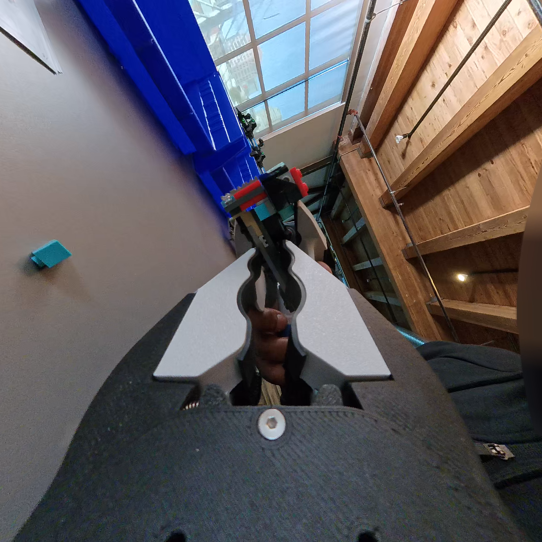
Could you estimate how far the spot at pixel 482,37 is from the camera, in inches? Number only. 86.7
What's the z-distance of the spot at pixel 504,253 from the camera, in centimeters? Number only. 288.9
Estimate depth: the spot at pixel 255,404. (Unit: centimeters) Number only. 20.0
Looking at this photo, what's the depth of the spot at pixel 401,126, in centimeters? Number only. 384.4
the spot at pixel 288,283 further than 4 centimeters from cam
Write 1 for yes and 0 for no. 1
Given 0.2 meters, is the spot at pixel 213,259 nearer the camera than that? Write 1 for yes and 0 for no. 0
